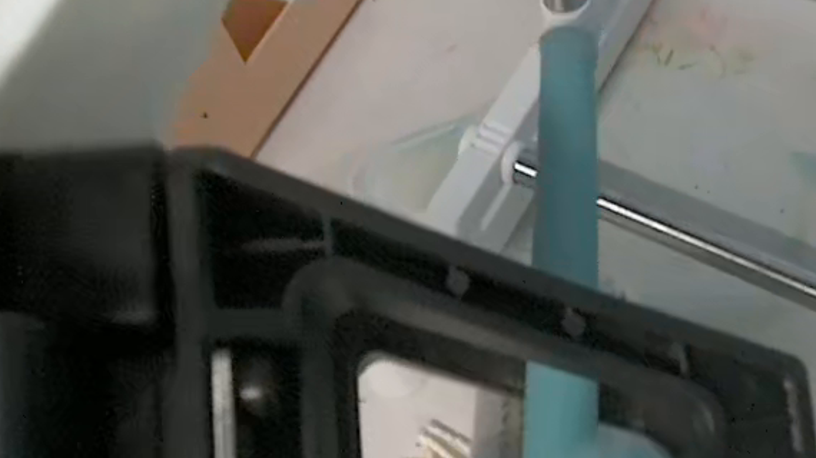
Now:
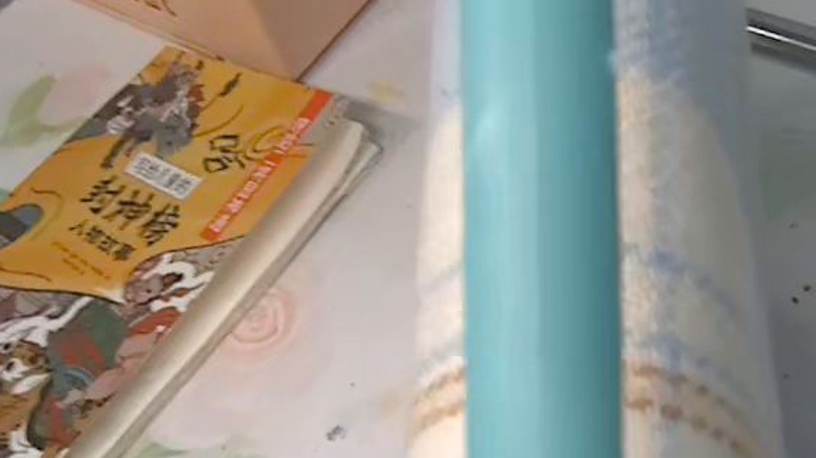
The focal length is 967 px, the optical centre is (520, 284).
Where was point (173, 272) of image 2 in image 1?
out of view
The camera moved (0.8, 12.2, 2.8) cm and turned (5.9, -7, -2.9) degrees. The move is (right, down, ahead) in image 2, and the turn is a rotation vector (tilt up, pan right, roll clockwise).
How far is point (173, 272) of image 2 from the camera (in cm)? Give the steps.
In image 1: out of view, so can't triangulate
Estimated depth ≈ 42.3 cm
